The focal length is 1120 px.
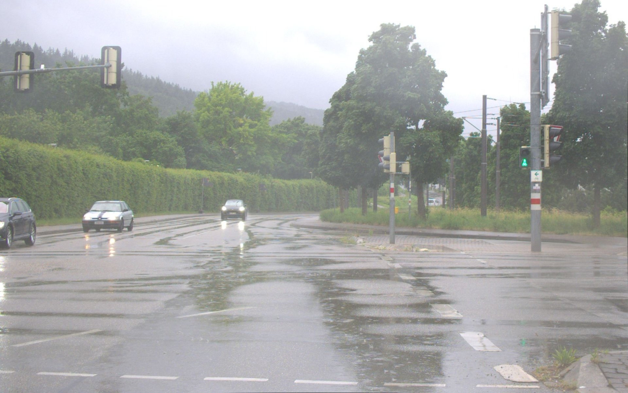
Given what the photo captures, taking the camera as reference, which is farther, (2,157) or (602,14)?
(2,157)

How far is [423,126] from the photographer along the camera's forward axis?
53.8 m

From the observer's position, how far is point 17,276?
19952 millimetres

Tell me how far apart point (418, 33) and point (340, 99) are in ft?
40.1

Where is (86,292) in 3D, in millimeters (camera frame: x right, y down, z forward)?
(-3363, 1485, 16749)

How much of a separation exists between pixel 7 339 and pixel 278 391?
3864 mm

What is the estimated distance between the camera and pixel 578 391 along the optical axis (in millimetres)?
8490

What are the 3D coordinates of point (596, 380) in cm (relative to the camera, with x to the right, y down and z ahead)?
(221, 145, 871)

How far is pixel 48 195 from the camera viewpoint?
56.5 m

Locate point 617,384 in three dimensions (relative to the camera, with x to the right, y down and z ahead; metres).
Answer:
(2.35, 1.46, 8.60)

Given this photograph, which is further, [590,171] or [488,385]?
[590,171]

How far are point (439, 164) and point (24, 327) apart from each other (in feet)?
134

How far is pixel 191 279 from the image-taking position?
1893cm

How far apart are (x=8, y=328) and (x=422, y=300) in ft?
19.4

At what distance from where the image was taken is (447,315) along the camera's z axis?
13.9 metres

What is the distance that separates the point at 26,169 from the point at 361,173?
62.1 ft

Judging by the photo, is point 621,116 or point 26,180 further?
point 26,180

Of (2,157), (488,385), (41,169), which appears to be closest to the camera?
(488,385)

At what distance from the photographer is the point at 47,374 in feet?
30.7

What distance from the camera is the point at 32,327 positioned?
12.6 metres

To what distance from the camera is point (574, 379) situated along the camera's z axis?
9.00 m

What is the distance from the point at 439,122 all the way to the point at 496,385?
46.4 meters

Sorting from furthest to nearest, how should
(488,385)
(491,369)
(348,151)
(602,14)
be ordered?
(348,151) > (602,14) > (491,369) > (488,385)
